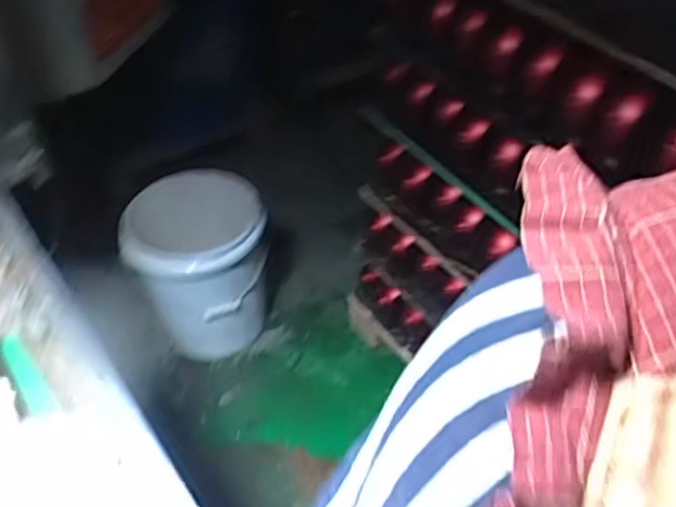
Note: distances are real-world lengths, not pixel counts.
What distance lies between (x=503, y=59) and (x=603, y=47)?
0.604 ft

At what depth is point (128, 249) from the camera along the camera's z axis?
1470 millimetres

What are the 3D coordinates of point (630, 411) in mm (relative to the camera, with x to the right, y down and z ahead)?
(72, 39, 166)

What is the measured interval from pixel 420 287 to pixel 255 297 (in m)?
0.382

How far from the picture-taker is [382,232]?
142.5 centimetres

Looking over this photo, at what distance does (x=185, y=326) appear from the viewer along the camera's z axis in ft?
4.966

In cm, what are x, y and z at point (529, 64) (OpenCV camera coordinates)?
(26.4, -26.0, 93.5)

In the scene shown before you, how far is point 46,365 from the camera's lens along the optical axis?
85.3 cm

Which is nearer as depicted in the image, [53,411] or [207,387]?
[53,411]

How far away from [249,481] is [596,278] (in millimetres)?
1359

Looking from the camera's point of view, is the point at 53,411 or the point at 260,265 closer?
the point at 53,411

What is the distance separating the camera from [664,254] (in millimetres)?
173

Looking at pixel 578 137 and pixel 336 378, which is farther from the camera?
pixel 336 378

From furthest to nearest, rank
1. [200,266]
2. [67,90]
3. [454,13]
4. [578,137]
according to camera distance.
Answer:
[67,90]
[200,266]
[454,13]
[578,137]

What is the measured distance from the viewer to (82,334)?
0.895m

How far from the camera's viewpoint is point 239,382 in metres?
1.565

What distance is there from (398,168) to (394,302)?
0.332 m

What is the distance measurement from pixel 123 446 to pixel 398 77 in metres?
0.818

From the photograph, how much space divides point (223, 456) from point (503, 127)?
2.914ft

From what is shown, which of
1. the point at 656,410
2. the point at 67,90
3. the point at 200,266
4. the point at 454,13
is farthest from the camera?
the point at 67,90

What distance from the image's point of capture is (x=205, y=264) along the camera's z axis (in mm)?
1456

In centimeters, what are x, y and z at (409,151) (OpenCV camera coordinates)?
(13.5, -19.3, 128.9)

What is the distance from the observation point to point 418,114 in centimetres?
117.8
